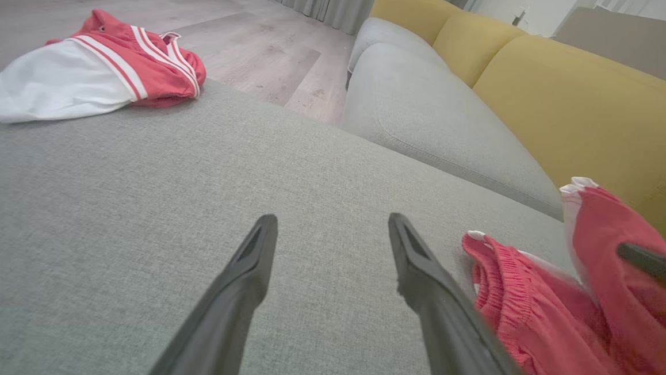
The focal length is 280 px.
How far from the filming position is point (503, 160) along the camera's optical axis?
0.67 metres

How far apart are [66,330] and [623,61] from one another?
5.621 ft

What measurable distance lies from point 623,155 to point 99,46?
1012 millimetres

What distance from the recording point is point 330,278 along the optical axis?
0.21 meters

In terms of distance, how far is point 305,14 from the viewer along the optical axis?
3280 millimetres

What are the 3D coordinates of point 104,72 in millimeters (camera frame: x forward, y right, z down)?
(273, -225, -114)

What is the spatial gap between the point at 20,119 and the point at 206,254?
0.20m

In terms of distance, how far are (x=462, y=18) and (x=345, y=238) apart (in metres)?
2.46

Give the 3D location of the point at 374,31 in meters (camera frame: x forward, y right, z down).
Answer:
(1.738, 0.251, -0.946)

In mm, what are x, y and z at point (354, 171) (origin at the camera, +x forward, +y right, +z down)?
(335, 26, -19)

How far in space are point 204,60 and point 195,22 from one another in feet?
1.96

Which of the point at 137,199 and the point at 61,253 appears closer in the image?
the point at 61,253

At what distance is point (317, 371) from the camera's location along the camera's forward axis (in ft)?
0.53

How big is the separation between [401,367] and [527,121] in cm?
112.6

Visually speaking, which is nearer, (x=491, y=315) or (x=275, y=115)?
(x=491, y=315)

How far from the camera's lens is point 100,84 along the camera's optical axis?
0.886 feet

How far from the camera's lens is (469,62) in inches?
66.04

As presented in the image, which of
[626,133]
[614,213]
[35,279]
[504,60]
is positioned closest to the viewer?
[35,279]

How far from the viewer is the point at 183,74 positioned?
1.043 feet

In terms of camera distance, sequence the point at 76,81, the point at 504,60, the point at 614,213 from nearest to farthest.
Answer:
the point at 614,213, the point at 76,81, the point at 504,60

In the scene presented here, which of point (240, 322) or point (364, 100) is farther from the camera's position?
point (364, 100)

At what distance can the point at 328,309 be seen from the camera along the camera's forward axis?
19.1cm

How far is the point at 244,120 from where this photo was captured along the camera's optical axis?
0.34 meters
